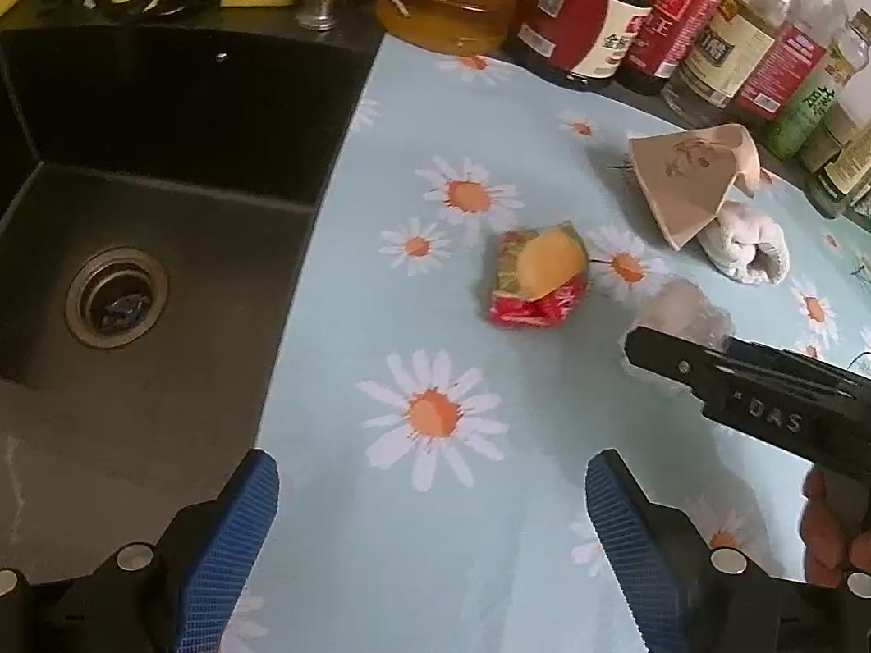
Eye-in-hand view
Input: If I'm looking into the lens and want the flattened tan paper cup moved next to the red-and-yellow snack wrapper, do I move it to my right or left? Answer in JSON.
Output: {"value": "right"}
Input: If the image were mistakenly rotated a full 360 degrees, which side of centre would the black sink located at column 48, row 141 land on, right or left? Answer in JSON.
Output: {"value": "left"}
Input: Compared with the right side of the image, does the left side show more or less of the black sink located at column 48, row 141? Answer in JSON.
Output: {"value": "more"}
